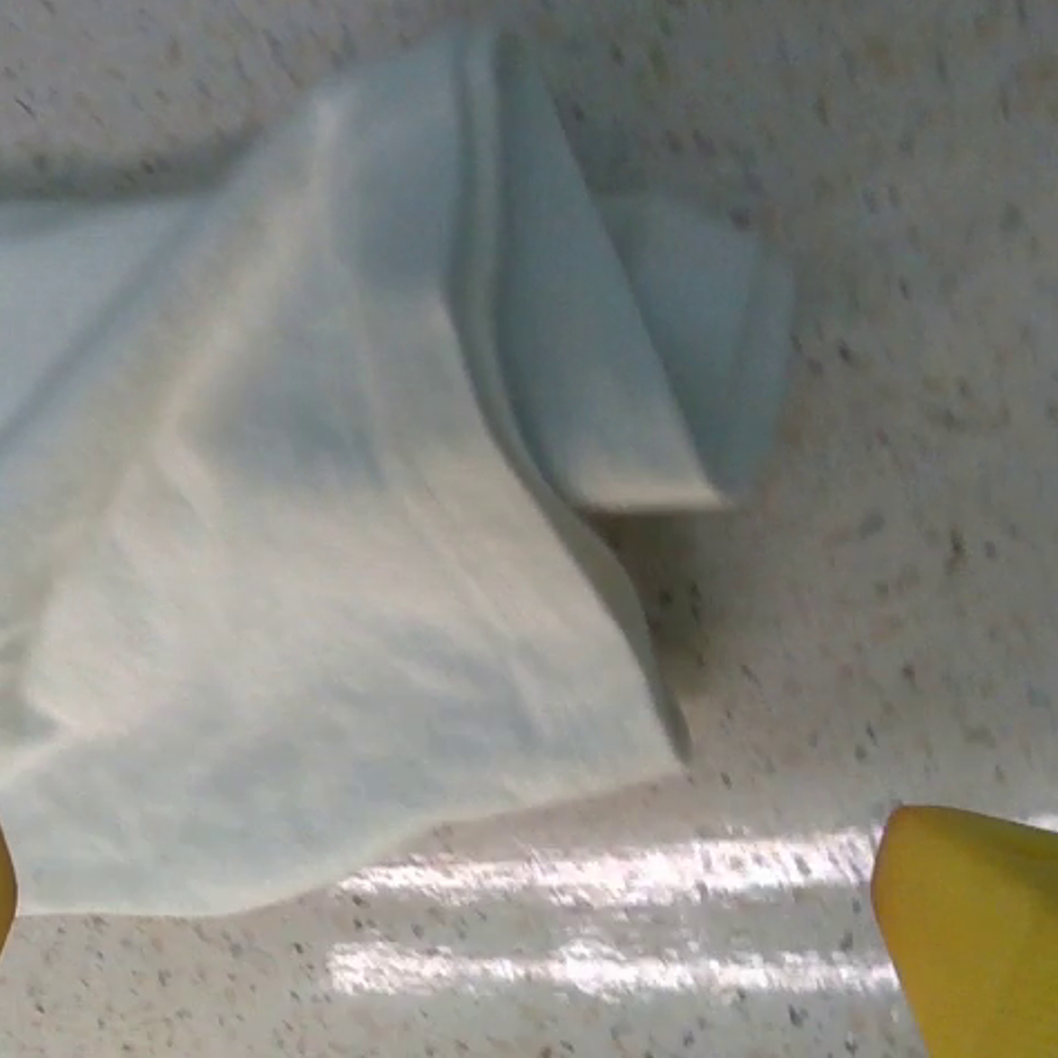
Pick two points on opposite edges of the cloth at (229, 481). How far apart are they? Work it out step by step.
Physical size ~ 14.3 cm
Edge pixels: (160, 199), (327, 877)
Size in pixels = sqrt((327 - 160)**2 + (877 - 199)**2) = 698 px
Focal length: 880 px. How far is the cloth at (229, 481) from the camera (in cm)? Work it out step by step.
Distance = focal length * physical size / size in pixels = 880 * 14.3 / 698 = 18.0 cm
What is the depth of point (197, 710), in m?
0.191
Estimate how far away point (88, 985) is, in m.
0.221
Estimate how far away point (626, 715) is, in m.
0.142
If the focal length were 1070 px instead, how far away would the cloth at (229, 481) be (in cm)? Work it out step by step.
Distance = focal length * physical size / size in pixels = 1070 * 14.3 / 698 = 21.9 cm
